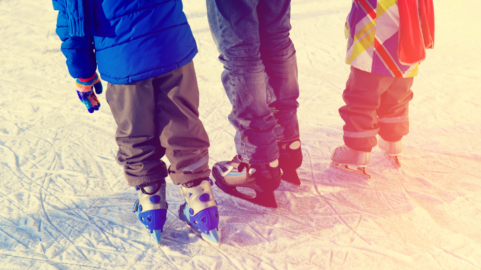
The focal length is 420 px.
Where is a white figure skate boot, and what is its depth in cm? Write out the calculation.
Position in the image: (351, 160)
Opposite edges: (332, 153), (370, 175)
Size in the image = sqrt((370 - 332)**2 + (175 - 153)**2) = 44 px
Real size ~ 20.8 cm
Distance from the camera = focal length * real size / size in the image = 420 * 20.8 / 44 = 198.5 cm
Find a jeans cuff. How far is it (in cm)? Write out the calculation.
Position in the image: (259, 159)
Opposite edges: (240, 160), (278, 157)
Size in the image = sqrt((278 - 240)**2 + (160 - 157)**2) = 38 px
Real size ~ 14.9 cm
Distance from the camera = focal length * real size / size in the image = 420 * 14.9 / 38 = 164.7 cm
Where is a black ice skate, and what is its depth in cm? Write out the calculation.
Position in the image: (249, 180)
Opposite edges: (212, 169), (275, 188)
Size in the image = sqrt((275 - 212)**2 + (188 - 169)**2) = 66 px
Real size ~ 28.0 cm
Distance from the camera = focal length * real size / size in the image = 420 * 28.0 / 66 = 178.2 cm
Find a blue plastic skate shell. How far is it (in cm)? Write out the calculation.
Position in the image: (151, 220)
Opposite edges: (135, 201), (161, 232)
Size in the image = sqrt((161 - 135)**2 + (232 - 201)**2) = 40 px
Real size ~ 15.5 cm
Distance from the camera = focal length * real size / size in the image = 420 * 15.5 / 40 = 162.8 cm
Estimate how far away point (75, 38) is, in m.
1.332
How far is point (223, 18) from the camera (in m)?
1.432
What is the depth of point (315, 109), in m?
2.611
